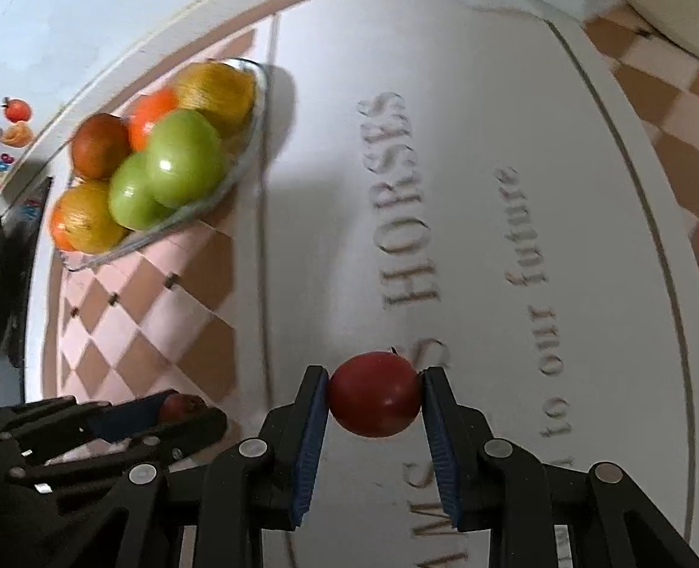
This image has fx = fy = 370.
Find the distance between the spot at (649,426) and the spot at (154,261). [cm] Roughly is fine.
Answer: 35 centimeters.
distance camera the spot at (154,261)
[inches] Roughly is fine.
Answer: 11 inches.
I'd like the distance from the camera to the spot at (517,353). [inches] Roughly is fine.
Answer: 6 inches.
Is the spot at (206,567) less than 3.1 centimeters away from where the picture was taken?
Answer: No.
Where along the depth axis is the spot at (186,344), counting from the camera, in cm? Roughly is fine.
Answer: 24 centimeters.
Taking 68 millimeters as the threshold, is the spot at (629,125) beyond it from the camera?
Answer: Yes.
